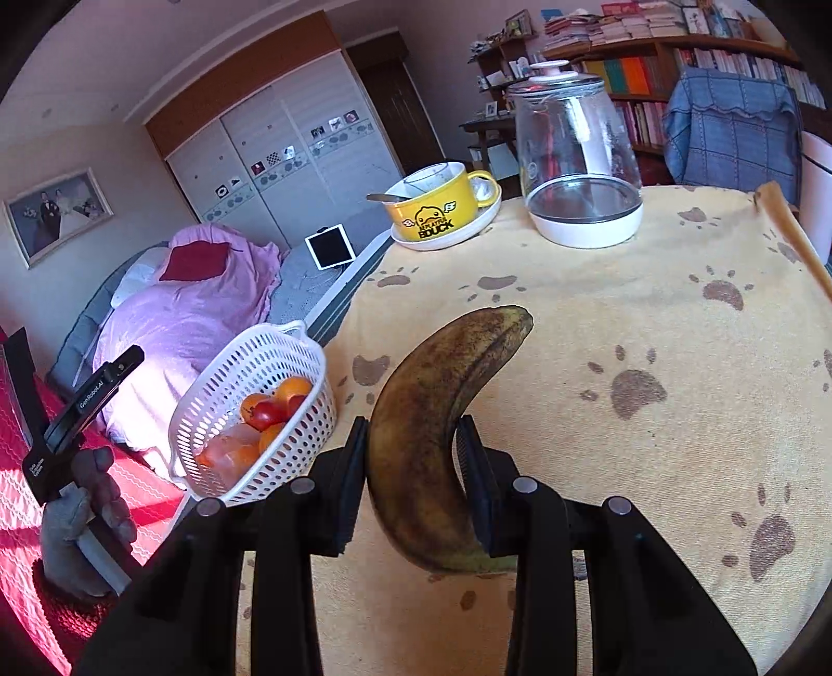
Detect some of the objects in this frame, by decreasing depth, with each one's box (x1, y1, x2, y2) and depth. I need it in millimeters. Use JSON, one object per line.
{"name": "red pillow", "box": [159, 240, 230, 281], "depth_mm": 1598}
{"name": "tablet", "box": [305, 224, 356, 270], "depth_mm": 1297}
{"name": "white saucer", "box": [390, 188, 502, 251], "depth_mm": 394}
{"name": "yellow cup", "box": [383, 162, 499, 242], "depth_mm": 393}
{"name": "white plastic basket", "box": [168, 321, 336, 505], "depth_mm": 322}
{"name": "orange fruit", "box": [272, 376, 313, 409], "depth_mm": 281}
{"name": "orange fruit", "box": [240, 393, 269, 424], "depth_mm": 276}
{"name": "glass kettle", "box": [508, 61, 643, 248], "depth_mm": 265}
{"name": "red fruit", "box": [248, 398, 289, 432], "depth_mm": 256}
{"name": "orange fruit", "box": [258, 423, 285, 453], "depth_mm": 224}
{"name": "orange fruit", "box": [223, 445, 261, 483], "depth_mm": 219}

